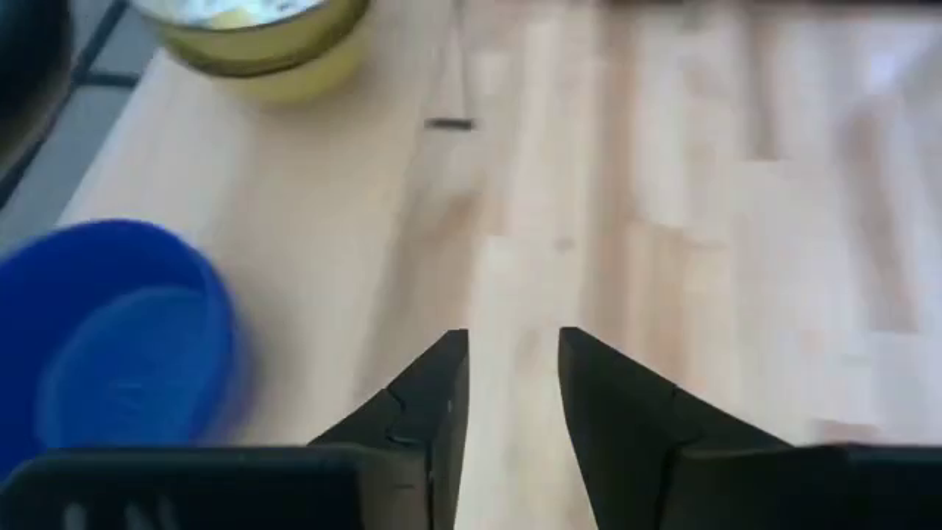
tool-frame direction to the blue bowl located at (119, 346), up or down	down
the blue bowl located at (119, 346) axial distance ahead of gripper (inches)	4.7
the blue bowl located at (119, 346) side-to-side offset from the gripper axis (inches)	7.7 left
